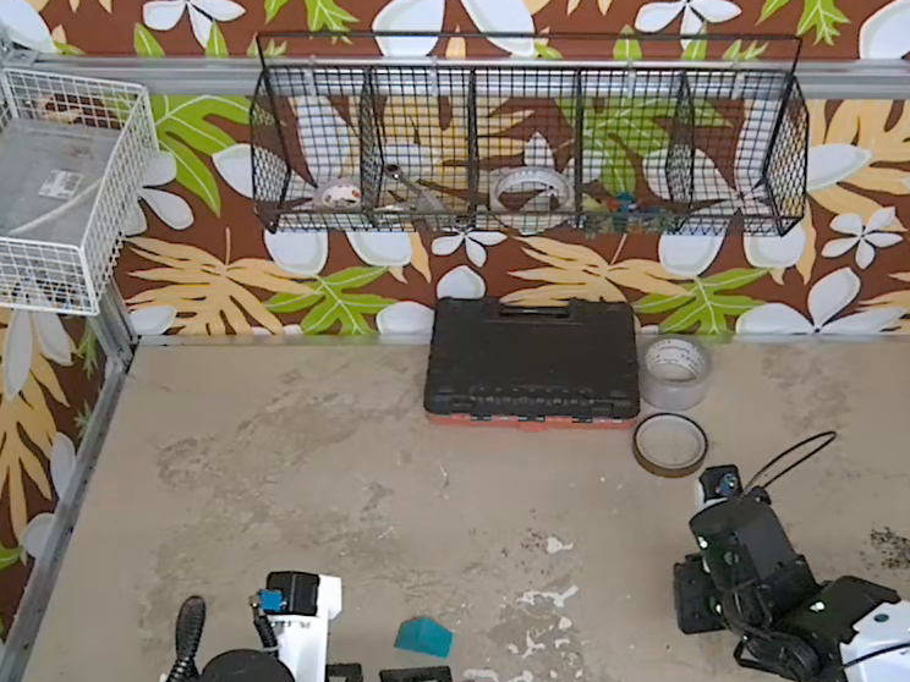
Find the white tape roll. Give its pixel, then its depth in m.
(526, 190), 1.007 m
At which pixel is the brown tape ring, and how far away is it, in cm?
(665, 445), 110.6 cm
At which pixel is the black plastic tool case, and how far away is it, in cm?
(487, 361), 115.5 cm
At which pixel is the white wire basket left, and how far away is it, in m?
(21, 190), 0.871 m
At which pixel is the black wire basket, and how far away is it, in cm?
(373, 135), 98.8 cm
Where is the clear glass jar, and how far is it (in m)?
(673, 369), 1.187 m
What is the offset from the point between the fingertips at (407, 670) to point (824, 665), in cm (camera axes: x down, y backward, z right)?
-2.7, 8.8, 30.1
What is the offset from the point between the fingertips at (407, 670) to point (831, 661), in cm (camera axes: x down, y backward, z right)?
-3.1, 9.3, 30.3
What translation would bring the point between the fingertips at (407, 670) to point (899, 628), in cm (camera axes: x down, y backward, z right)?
-5.9, 11.7, 34.1
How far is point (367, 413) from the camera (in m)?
1.155
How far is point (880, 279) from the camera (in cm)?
118.4
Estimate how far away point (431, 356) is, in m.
1.157
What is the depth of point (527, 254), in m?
1.158
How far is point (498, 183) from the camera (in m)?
0.990
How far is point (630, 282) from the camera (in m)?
1.184
